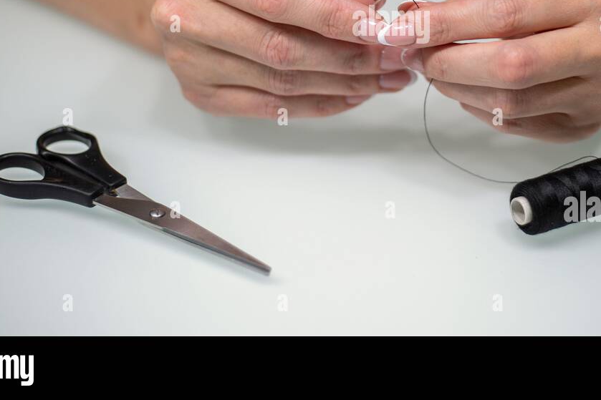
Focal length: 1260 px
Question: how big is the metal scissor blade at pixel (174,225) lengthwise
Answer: 0.071 m.

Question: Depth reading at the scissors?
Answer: 0.496 m.

